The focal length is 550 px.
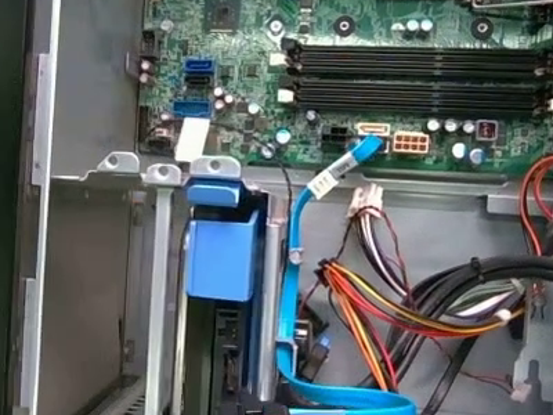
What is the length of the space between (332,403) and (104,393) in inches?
5.46

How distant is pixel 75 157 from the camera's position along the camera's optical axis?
25.7 cm

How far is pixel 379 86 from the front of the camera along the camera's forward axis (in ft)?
1.031

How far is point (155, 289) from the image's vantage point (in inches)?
7.46

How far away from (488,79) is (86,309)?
24.9 centimetres

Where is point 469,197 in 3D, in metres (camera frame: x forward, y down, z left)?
(0.326, -0.006, -0.110)

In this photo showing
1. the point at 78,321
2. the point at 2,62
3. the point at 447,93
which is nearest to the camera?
the point at 2,62

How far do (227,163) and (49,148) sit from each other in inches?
2.39

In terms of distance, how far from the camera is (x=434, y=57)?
0.312 meters

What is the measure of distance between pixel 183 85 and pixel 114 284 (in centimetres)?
12.6

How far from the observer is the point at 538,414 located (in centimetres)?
32.2

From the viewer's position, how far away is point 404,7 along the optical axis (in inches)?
12.58

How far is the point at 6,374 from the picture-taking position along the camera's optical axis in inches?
6.82

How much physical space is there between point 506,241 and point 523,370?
8.0 centimetres

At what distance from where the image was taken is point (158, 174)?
18.5 cm

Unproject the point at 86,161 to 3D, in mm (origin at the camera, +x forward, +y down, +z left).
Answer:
(269, -24, 96)

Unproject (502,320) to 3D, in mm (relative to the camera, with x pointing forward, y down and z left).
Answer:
(271, 54, -107)

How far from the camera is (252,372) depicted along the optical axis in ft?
0.636

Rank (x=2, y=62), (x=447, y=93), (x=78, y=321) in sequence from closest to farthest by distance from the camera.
(x=2, y=62)
(x=78, y=321)
(x=447, y=93)

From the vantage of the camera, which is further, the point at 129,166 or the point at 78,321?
the point at 78,321

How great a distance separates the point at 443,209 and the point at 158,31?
0.649 feet

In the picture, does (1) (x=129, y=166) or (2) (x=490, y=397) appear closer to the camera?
(1) (x=129, y=166)
